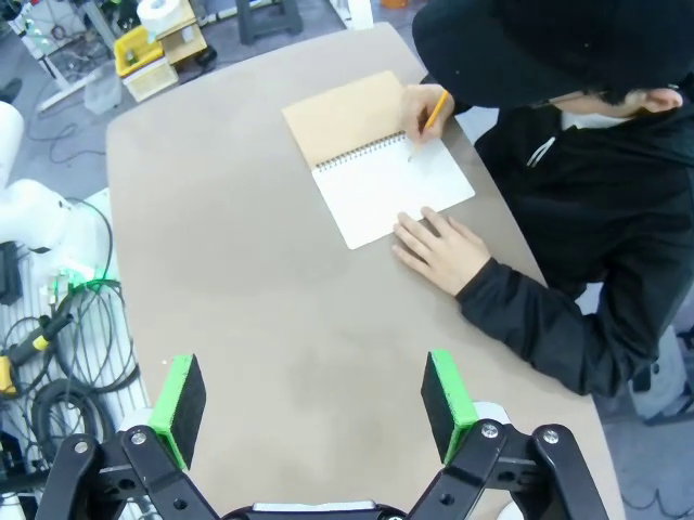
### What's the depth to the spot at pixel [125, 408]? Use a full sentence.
From the viewpoint of this photo, the spot at pixel [125, 408] is 24.4in away.

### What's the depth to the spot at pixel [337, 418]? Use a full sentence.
From the viewpoint of this photo, the spot at pixel [337, 418] is 19.0in away.

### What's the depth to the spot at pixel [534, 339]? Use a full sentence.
From the viewpoint of this photo, the spot at pixel [534, 339] is 17.9in away.

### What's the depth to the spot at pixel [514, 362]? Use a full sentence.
From the viewpoint of this photo, the spot at pixel [514, 362] is 19.5in away.

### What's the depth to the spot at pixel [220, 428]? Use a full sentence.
From the viewpoint of this photo, the spot at pixel [220, 428] is 18.9in away.

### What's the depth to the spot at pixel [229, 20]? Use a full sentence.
From the viewpoint of this photo, the spot at pixel [229, 20] is 76.4in away.

